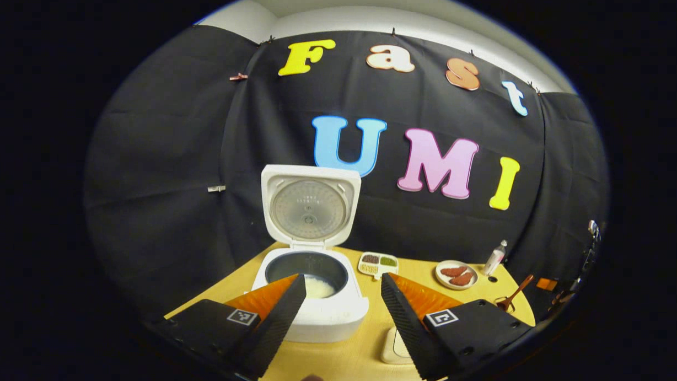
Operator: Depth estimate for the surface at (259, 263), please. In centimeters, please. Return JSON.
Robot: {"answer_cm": 55.1}
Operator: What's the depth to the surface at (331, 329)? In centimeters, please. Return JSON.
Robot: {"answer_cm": 19.7}
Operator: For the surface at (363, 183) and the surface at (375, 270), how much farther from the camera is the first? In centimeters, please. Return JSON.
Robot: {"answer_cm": 17.7}
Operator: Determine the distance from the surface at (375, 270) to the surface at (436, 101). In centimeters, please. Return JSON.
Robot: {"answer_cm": 83.9}
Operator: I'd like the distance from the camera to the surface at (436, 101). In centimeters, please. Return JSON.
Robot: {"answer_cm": 59.7}
